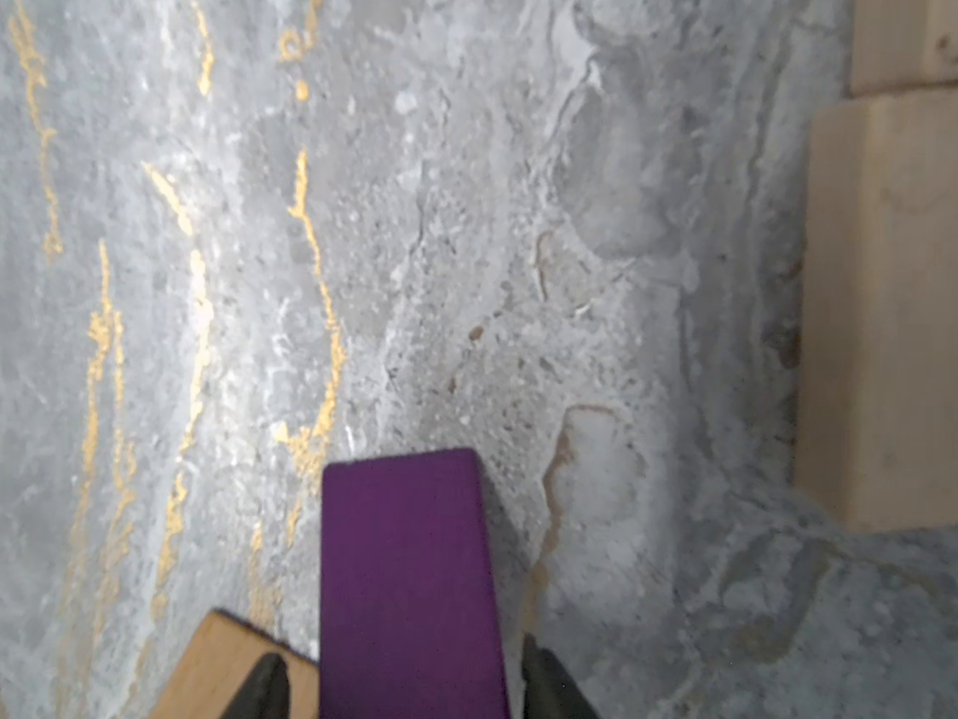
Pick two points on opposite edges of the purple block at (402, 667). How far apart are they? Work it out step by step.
Physical size ≈ 2.5 cm
Opposite edges: (320, 668), (503, 666)
Size in the image = √((503 - 320)² + (668 - 666)²) = 183 px
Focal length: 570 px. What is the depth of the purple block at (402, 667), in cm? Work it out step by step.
Depth = focal length · physical size / size in the image = 570 · 2.5 / 183 = 7.8 cm
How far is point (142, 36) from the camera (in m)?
0.090
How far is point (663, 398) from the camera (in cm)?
10.0
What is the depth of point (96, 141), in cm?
9.4
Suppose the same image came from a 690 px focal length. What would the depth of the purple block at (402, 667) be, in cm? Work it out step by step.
Depth = focal length · physical size / size in the image = 690 · 2.5 / 183 = 9.4 cm
